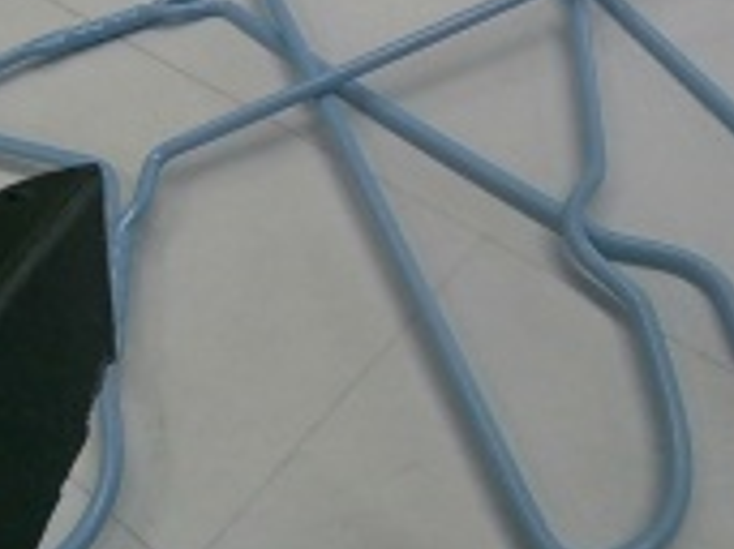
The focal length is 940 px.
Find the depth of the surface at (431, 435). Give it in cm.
17.7
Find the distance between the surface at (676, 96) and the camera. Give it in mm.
226
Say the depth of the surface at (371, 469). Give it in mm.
173
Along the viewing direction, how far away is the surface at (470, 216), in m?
0.207
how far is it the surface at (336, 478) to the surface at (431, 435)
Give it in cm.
1.9
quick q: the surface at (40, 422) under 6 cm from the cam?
no
